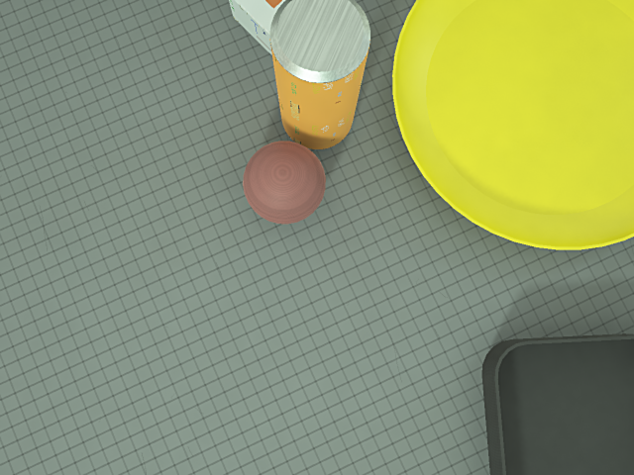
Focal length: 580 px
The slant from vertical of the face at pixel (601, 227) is 56°.
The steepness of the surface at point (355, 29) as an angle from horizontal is 0°.
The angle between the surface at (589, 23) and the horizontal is 0°.
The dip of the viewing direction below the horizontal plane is 83°.
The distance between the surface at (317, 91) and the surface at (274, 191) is 3.2 inches.
